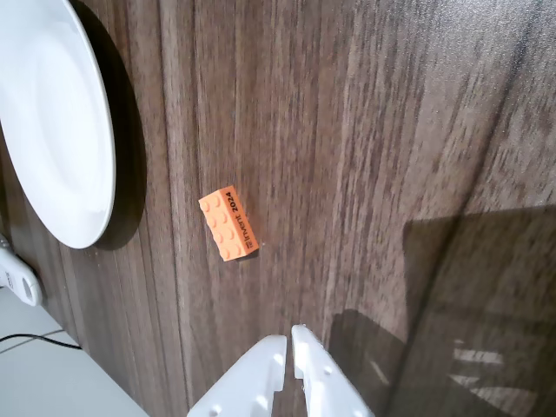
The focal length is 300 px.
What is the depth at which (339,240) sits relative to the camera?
0.13 metres

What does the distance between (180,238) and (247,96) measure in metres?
0.10

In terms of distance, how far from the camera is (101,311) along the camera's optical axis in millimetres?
326

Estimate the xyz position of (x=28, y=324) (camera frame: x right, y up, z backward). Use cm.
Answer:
(-33.5, -14.5, -44.8)

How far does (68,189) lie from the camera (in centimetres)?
26.6

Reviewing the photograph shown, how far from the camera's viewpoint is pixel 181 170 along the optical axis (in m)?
0.18

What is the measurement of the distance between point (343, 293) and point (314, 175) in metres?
0.05

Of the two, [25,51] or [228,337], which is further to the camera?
[25,51]

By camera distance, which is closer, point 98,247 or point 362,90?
point 362,90

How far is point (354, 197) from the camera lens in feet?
0.39

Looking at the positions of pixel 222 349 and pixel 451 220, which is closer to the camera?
pixel 451 220

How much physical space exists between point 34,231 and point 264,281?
0.38 meters

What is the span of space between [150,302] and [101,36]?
0.19 metres

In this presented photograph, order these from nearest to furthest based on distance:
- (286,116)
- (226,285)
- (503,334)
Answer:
(503,334) < (286,116) < (226,285)

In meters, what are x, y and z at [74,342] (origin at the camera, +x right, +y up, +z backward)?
(-0.249, -0.161, -0.419)

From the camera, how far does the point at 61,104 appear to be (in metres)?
0.23

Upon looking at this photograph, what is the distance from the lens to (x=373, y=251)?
0.12m

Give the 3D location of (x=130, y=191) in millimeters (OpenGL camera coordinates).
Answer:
(-92, 26, -225)

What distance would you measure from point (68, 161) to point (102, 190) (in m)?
0.07

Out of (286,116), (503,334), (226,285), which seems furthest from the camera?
(226,285)

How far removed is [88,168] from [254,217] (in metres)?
0.16

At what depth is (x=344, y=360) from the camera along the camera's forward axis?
0.467 ft

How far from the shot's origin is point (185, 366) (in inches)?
9.49
